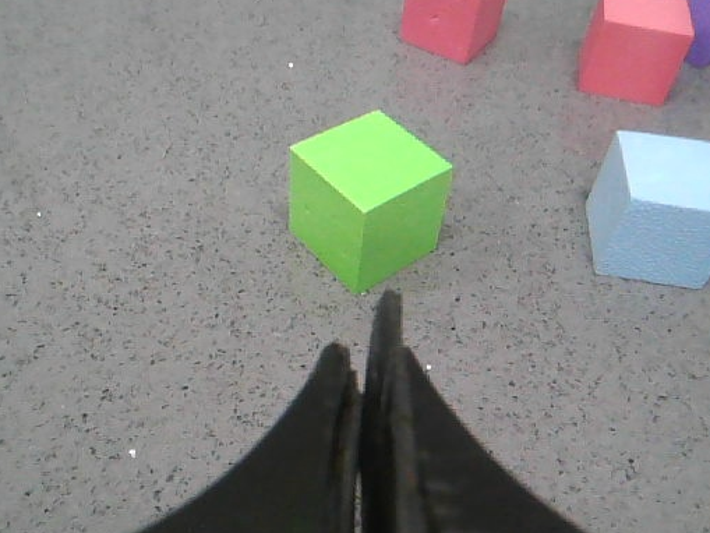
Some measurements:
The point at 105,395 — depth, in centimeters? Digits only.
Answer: 31.3
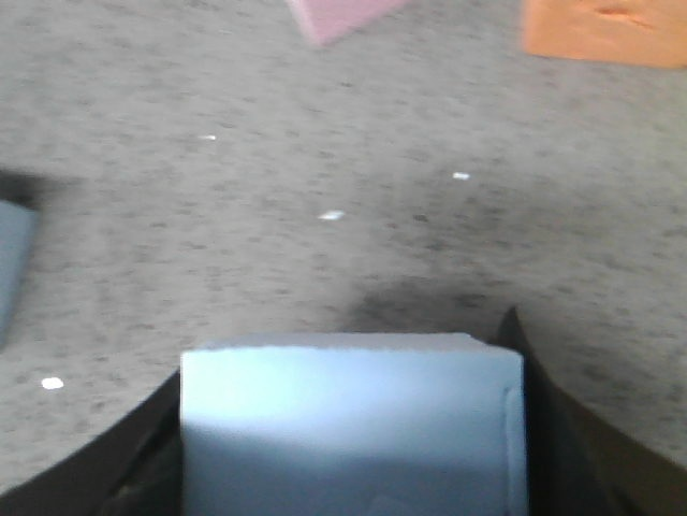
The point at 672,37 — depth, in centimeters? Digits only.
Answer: 18.1
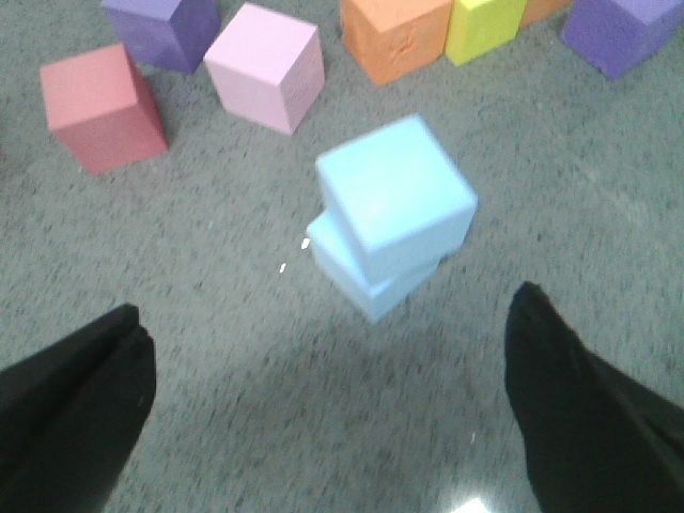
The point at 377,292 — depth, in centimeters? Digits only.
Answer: 29.4
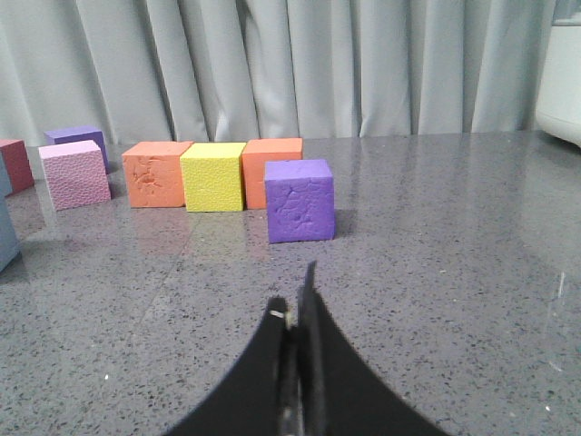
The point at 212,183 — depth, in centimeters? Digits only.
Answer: 45.8
